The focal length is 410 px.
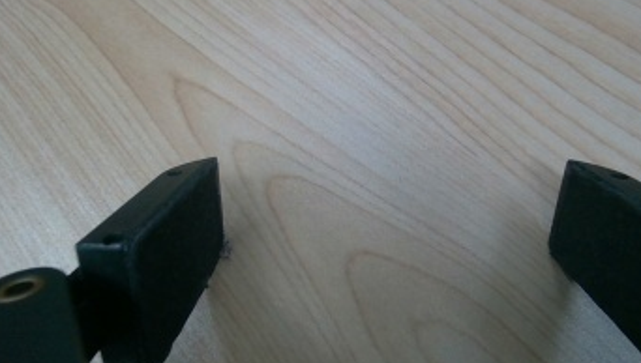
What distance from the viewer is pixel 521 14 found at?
0.13 m

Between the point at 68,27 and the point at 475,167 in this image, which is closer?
the point at 475,167

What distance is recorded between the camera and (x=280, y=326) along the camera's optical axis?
0.09 m

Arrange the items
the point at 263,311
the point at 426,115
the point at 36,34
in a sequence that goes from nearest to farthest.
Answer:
1. the point at 263,311
2. the point at 426,115
3. the point at 36,34

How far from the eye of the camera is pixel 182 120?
119 mm

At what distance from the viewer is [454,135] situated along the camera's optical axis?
0.11 m

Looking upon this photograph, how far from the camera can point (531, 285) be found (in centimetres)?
9.3

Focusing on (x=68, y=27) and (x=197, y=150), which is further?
(x=68, y=27)

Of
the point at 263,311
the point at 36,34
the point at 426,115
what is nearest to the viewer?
the point at 263,311

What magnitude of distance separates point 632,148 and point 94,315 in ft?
0.43

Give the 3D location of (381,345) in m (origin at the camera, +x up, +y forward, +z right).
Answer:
(-0.036, 0.090, 0.013)

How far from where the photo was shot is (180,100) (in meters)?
0.12

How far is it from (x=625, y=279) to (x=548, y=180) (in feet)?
0.14

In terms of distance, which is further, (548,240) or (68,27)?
(68,27)

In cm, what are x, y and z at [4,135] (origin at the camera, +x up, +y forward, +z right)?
(1.3, 12.1, -9.0)

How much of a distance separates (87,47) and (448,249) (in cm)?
12.8

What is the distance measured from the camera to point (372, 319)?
92 mm

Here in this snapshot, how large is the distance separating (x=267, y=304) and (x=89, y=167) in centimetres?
6.3

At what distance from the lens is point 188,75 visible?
0.415ft

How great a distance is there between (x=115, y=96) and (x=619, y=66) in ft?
0.51

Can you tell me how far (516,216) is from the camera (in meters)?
0.10

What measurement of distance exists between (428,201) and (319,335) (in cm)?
4.2

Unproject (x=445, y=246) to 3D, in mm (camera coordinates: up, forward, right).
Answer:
(-16, 98, 30)
